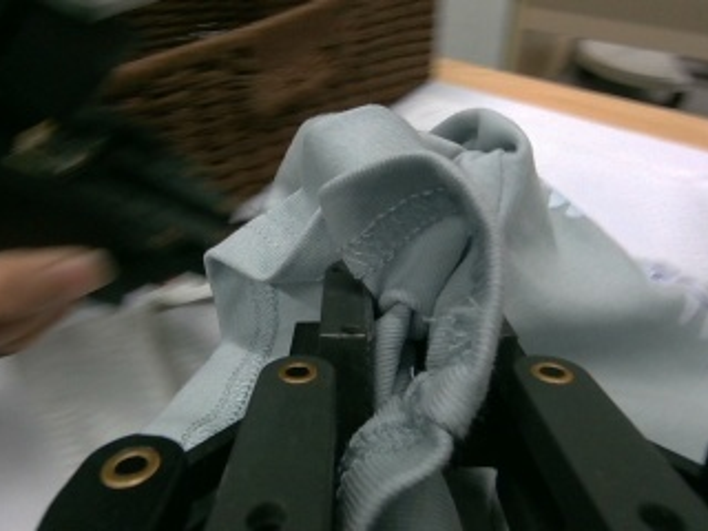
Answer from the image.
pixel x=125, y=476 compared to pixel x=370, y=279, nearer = pixel x=125, y=476
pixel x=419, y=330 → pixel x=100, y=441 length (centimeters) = 19
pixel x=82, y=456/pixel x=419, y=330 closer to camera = pixel x=419, y=330
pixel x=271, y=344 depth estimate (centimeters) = 11
